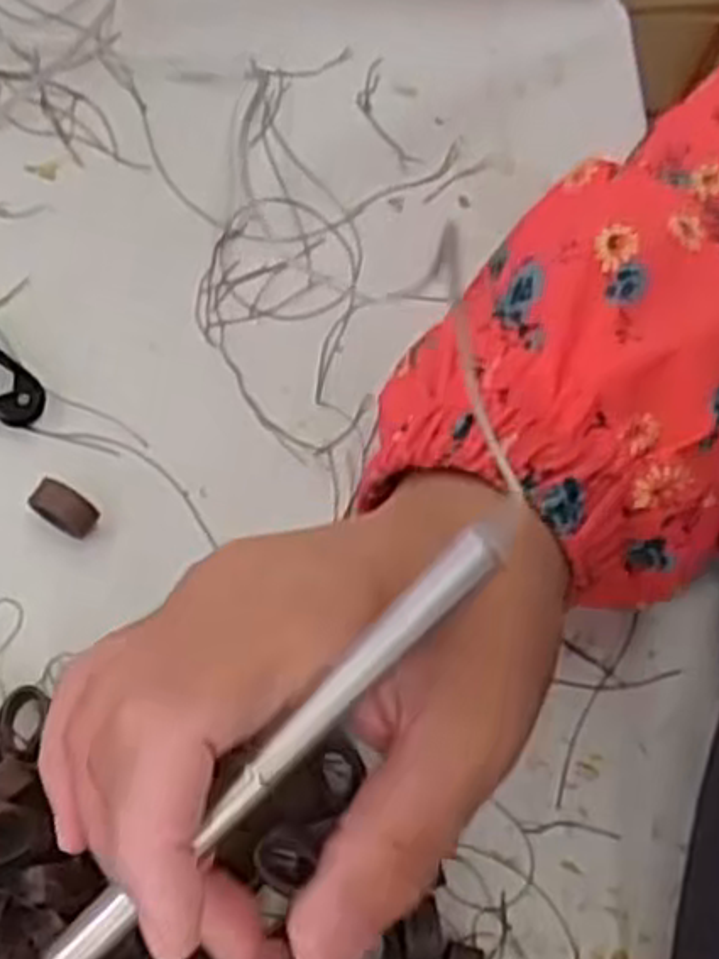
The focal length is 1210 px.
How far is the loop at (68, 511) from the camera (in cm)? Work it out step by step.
Edge pixels: (35, 486), (95, 529)
Physical size ≈ 2.2 cm
Size in pixels = √((95 - 35)² + (529 - 486)²) = 74 px
Depth = focal length × physical size / size in pixels = 1210 × 2.2 / 74 = 36.0 cm
